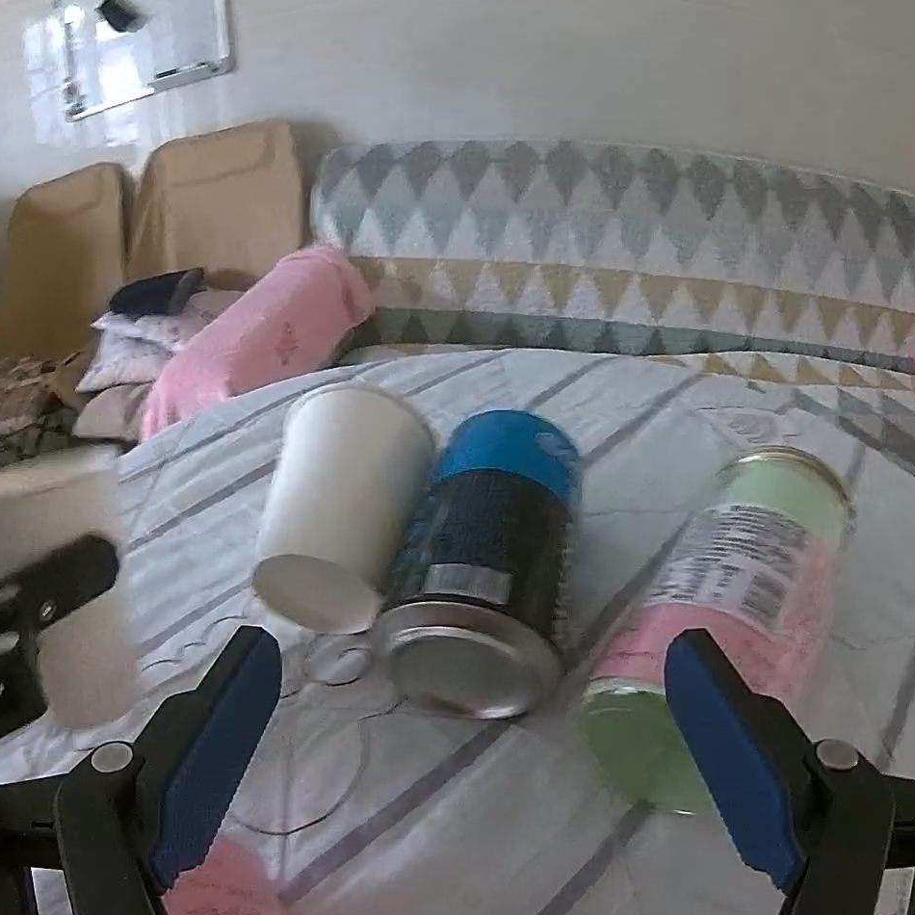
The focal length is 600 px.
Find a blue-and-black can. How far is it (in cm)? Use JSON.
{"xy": [472, 620], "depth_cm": 17.1}
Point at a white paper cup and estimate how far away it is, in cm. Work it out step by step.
Location: (360, 451)
Edges: (292, 621), (379, 389)
Size in the image = √((379 - 292)² + (621 - 389)²) = 248 px
Physical size ≈ 10.4 cm
Depth = focal length · physical size / size in the image = 600 · 10.4 / 248 = 25.2 cm
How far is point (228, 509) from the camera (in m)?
0.295
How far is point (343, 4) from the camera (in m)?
1.050
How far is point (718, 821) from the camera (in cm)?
16.1
